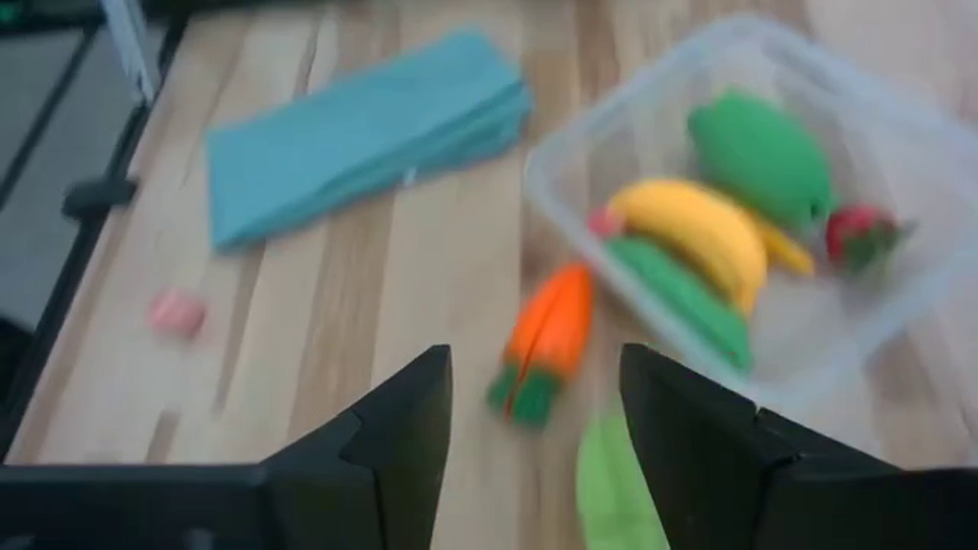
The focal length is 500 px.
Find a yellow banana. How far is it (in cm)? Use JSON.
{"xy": [670, 208], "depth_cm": 27.2}
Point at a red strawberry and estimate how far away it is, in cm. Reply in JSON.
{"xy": [864, 231], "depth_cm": 25.0}
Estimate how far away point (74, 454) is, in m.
0.30
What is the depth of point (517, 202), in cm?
32.8
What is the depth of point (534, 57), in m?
0.38
